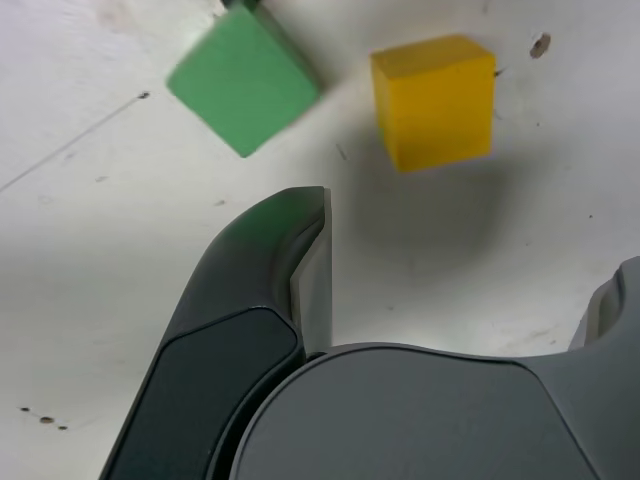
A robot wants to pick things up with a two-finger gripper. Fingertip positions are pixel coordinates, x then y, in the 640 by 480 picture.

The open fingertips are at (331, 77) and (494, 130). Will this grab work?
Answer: Yes

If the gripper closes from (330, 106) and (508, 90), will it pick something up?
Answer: Yes

